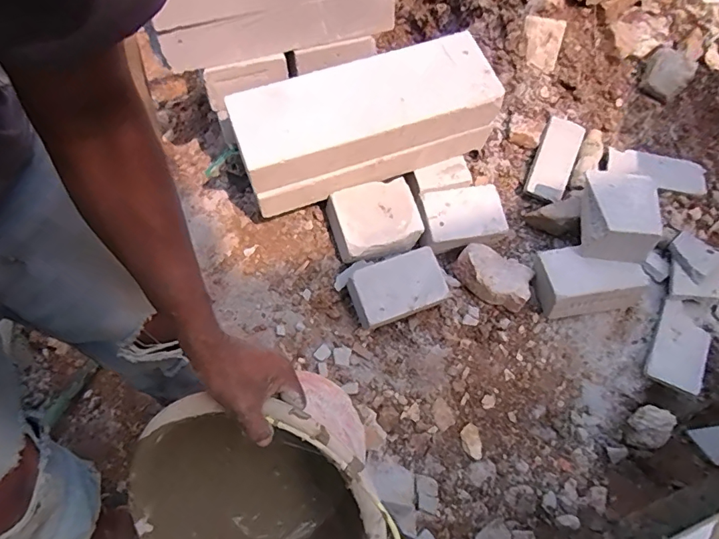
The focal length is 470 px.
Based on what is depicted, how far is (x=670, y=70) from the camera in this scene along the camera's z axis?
4.669 ft

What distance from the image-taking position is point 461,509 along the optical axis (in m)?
0.985

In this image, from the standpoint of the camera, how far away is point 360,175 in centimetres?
119.2

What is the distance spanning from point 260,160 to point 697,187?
123.0cm

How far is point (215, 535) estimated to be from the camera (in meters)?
0.600

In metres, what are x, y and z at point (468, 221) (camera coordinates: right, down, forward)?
(0.276, -0.122, 1.225)

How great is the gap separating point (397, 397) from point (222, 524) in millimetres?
550

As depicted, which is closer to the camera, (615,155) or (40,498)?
(40,498)

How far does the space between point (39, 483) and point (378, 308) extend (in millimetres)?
710

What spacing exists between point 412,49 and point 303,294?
2.235 ft

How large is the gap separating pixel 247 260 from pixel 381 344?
42.8 centimetres

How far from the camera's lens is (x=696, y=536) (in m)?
0.599

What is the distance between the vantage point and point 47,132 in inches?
13.88

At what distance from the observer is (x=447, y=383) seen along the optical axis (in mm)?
1099

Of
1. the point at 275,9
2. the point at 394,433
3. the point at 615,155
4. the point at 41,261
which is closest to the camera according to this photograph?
the point at 41,261

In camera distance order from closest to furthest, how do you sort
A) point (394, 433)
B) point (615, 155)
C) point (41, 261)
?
1. point (41, 261)
2. point (394, 433)
3. point (615, 155)

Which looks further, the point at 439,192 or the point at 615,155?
the point at 615,155

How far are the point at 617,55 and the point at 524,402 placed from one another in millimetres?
1065

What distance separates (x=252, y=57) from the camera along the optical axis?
1170mm

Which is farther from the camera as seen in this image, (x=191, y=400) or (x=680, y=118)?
(x=680, y=118)

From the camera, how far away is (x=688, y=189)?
1383 millimetres

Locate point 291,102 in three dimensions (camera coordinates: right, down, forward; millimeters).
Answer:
(-158, -386, 1092)

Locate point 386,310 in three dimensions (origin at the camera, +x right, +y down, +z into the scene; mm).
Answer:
(59, 94, 1080)
